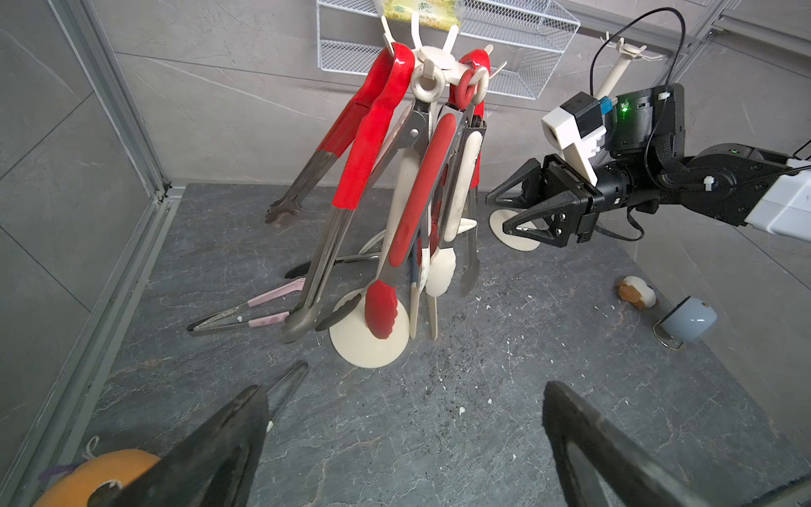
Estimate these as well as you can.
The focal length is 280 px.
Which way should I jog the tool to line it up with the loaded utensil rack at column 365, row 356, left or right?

Left, judging by the image.

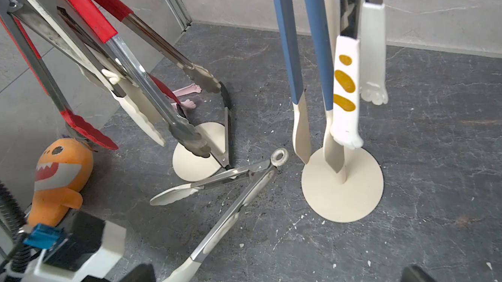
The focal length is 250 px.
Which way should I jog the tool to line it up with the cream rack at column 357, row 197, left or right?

Right, judging by the image.

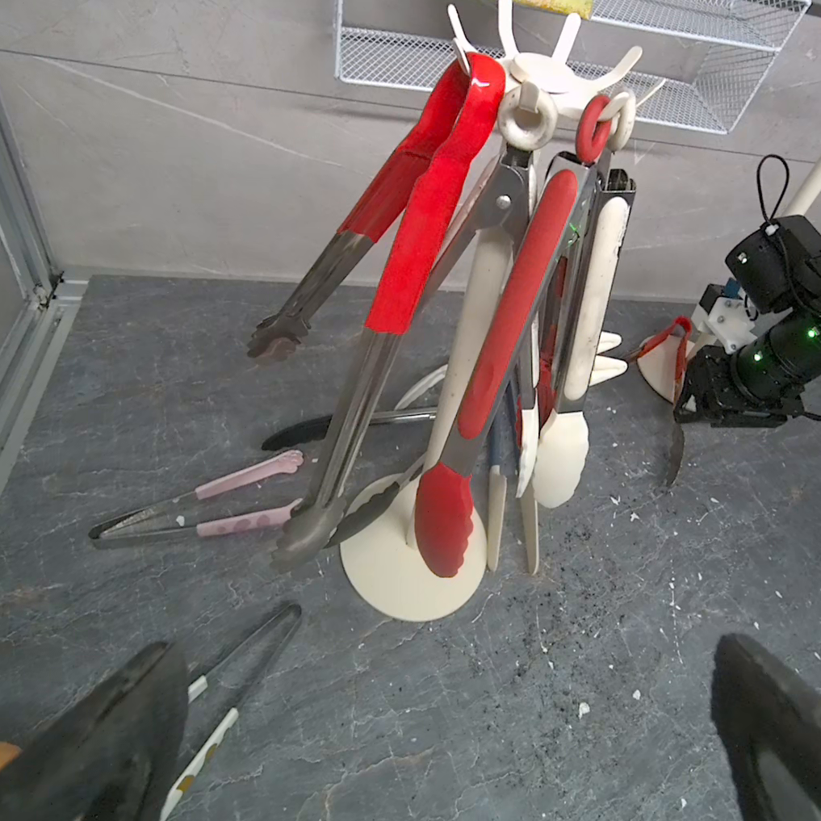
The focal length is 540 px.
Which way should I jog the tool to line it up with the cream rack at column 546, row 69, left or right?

Right, judging by the image.

